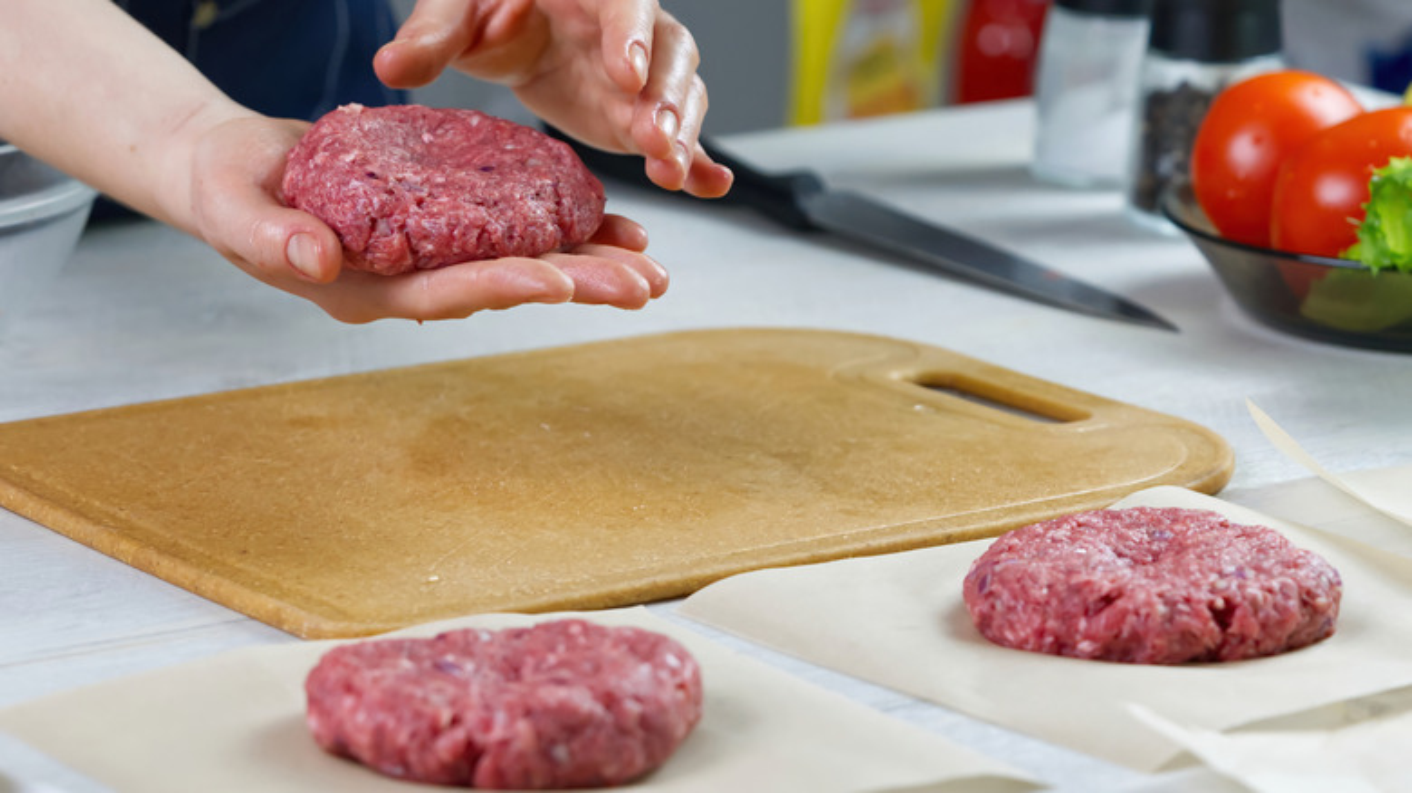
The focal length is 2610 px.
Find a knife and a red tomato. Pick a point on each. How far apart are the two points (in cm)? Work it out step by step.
Knife: pixel (884, 230), depth ≈ 111.4 cm
Red tomato: pixel (1259, 145), depth ≈ 101.4 cm
Gap in the image plane ≈ 14.1 cm
Depth gap = 111.4 - 101.4 = 10.0 cm
Total distance = √(gap in the image plane² + depth gap²) = √(14.1² + 10.0²) = 17.3 cm
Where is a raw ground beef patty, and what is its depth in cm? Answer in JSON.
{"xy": [507, 707], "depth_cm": 64.0}
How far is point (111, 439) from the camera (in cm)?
84.6
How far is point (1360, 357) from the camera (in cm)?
98.6
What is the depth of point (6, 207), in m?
0.891
